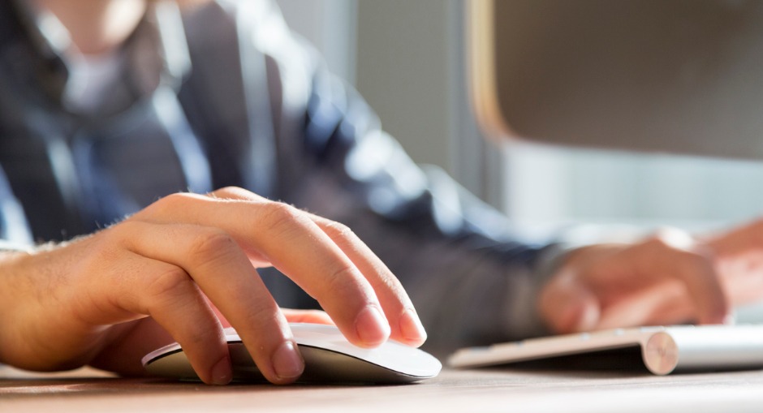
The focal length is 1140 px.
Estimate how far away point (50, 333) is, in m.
0.481
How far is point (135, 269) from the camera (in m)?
0.442
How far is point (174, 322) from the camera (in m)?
0.431
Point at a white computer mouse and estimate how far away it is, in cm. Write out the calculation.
Pixel: (317, 359)
Endpoints: (142, 359), (441, 364)
Size in pixels = √((441 - 142)² + (364 - 359)²) = 299 px
Physical size ≈ 11.0 cm
Depth = focal length · physical size / size in pixels = 1140 · 11.0 / 299 = 41.9 cm
